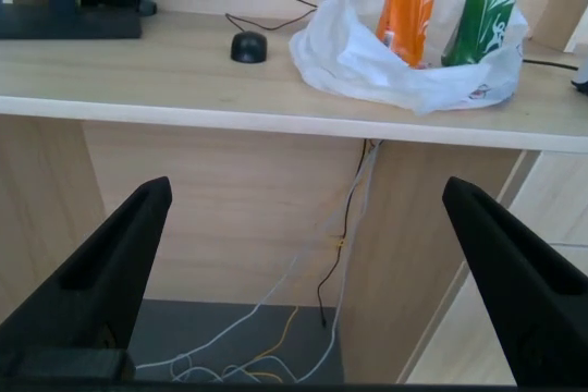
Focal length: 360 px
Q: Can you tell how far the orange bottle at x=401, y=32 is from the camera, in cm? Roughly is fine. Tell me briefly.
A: The orange bottle at x=401, y=32 sits 45 cm from the camera.
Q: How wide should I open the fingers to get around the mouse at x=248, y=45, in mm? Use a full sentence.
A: The real-world width of the mouse at x=248, y=45 is close to 48 mm.
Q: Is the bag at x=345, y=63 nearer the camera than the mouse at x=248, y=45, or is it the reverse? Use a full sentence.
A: Looking at the bag at x=345, y=63 and the mouse at x=248, y=45, the camera sits closer to the bag.
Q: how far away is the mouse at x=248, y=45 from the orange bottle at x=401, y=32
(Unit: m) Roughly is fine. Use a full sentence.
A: The direct distance between the orange bottle at x=401, y=32 and the mouse at x=248, y=45 works out to 0.20 m.
